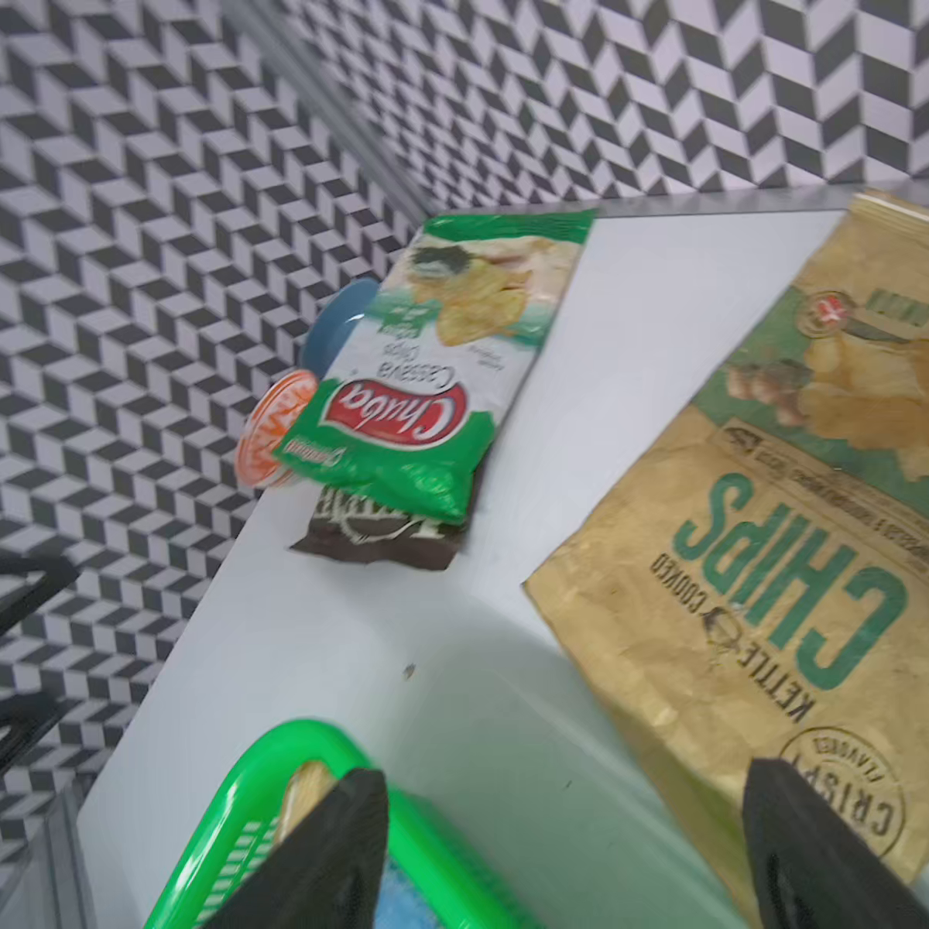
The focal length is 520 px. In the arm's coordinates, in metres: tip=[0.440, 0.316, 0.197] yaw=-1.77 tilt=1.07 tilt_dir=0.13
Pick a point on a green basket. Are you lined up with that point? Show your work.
Green basket: at (465, 895)
Spot straight below the gripper: (736, 796)
Offset right in the image ≈ -0.079 m
Offset up in the image ≈ -0.031 m
Image right, in the arm's axes = (cos(yaw), sin(yaw)) = (cos(-1.77), sin(-1.77)) = (-0.198, -0.980)
Image up, in the arm's axes = (-sin(yaw), cos(yaw)) = (0.980, -0.198)
Move = offset right × image right + offset up × image up = -0.079 × (-0.198, -0.980) + (-0.031) × (0.980, -0.198) = (-0.015, 0.084) m
Goal = tip + move = (0.440, 0.316) + (-0.015, 0.084) = (0.425, 0.400) m
Length of the move = √((-0.015)² + 0.084²) = 0.085 m
Lined up (within 0.02 m)? 0.085 ≥ 0.02, so no
